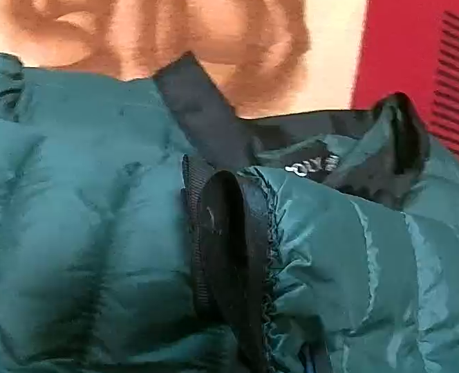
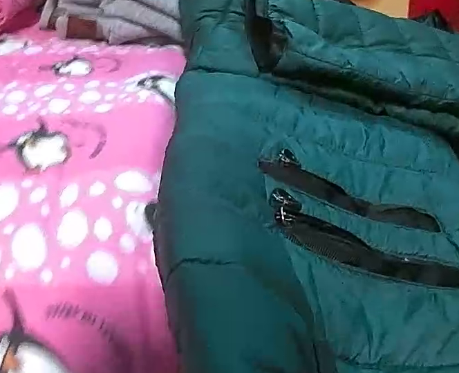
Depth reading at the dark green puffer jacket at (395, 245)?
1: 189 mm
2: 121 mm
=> 1
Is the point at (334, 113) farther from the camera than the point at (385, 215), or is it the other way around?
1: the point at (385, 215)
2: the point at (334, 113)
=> 2
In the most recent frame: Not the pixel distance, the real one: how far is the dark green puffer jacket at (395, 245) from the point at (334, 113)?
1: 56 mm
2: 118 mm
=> 2
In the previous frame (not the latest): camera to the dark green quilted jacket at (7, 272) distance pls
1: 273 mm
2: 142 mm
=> 2
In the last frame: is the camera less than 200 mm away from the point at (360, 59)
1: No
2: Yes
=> 1
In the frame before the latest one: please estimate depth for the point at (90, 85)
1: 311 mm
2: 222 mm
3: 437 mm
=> 2
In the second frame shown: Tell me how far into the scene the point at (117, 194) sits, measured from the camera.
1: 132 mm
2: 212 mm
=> 2
